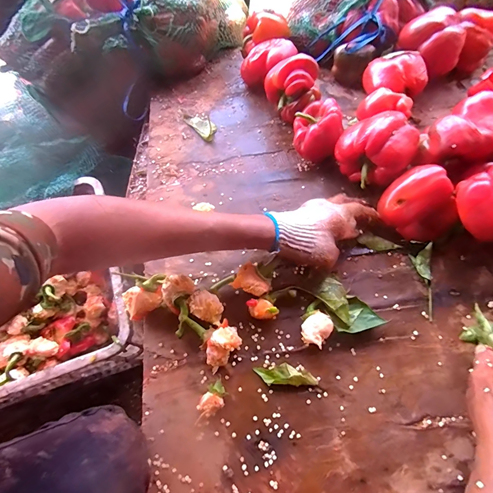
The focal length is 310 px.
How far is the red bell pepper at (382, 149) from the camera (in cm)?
44.9
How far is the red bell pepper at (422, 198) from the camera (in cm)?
42.3
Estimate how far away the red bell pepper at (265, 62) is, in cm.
57.4
